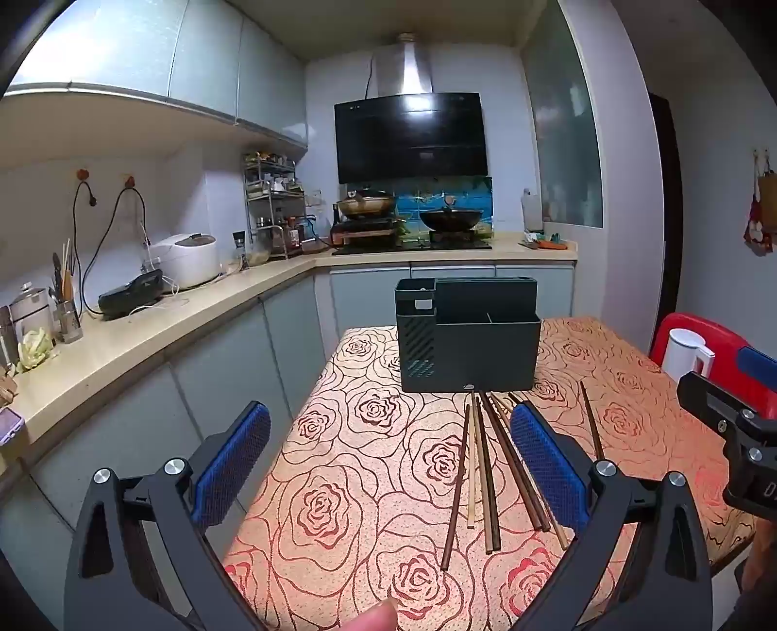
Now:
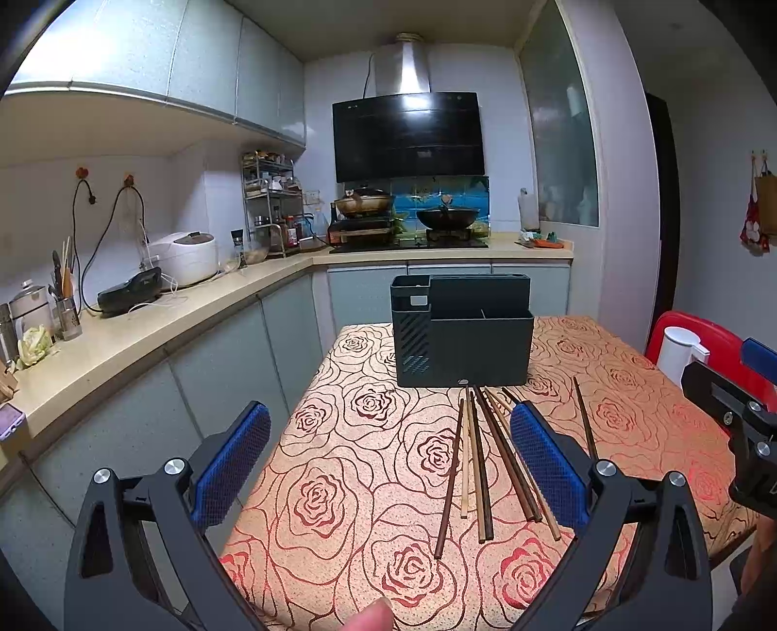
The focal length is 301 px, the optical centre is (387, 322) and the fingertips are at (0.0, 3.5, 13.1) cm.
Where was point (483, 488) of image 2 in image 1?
[491, 497]
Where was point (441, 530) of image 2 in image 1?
[448, 541]
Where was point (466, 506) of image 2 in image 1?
[473, 516]
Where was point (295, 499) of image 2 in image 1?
[298, 509]
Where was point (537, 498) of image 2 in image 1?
[544, 505]
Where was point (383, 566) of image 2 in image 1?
[389, 577]
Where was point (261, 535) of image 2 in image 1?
[264, 545]
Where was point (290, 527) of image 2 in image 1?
[292, 538]
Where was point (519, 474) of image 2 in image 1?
[526, 482]
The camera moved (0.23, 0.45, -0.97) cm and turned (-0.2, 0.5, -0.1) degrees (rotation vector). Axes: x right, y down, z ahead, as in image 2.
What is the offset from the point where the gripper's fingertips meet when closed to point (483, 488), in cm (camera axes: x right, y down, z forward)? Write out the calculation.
Match in image 1: (491, 497)
Lens distortion: too large to triangulate
Depth ≈ 25.7 cm
Right of the camera ≈ 9.7 cm
Down from the camera ≈ 16.7 cm
Offset = (right, down, depth) − fingertips = (9.7, 16.7, 25.7) − (0.0, 3.5, 13.1) = (9.7, 13.2, 12.6) cm
If I closed now, would that point be between the fingertips? no
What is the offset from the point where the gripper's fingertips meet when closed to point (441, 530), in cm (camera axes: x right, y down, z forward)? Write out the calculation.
Match in image 1: (448, 541)
Lens distortion: too large to triangulate
Depth ≈ 22.2 cm
Right of the camera ≈ 4.9 cm
Down from the camera ≈ 19.0 cm
Offset = (right, down, depth) − fingertips = (4.9, 19.0, 22.2) − (0.0, 3.5, 13.1) = (4.9, 15.5, 9.1) cm
If I closed now, would that point be between the fingertips? no
